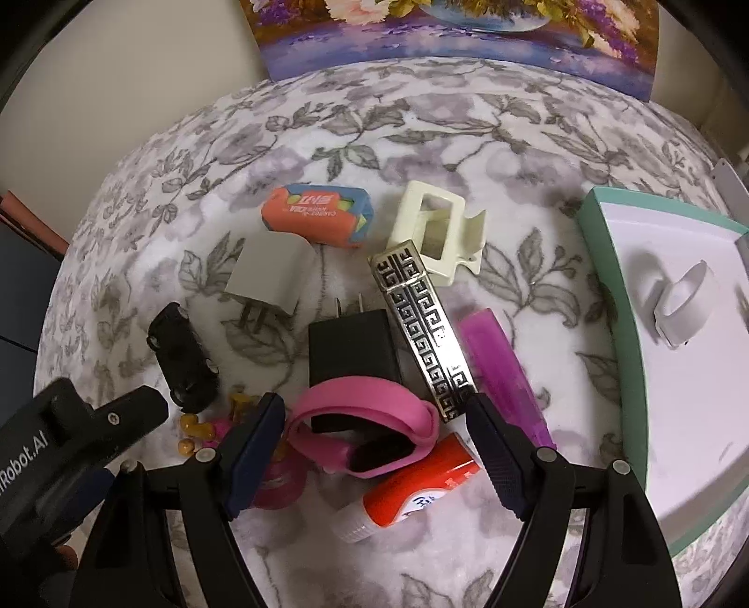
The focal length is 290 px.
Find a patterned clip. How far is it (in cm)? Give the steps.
Position in the image: (399, 271)
Opposite edges: (406, 340), (448, 321)
Size in the image = sqrt((448 - 406)^2 + (340 - 321)^2) = 46 px
True size: about 1.9 cm
Depth = focal length * true size / size in the image = 290 * 1.9 / 46 = 12.0 cm
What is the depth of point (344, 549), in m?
0.115
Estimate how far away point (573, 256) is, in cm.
14.1
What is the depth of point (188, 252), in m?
0.200
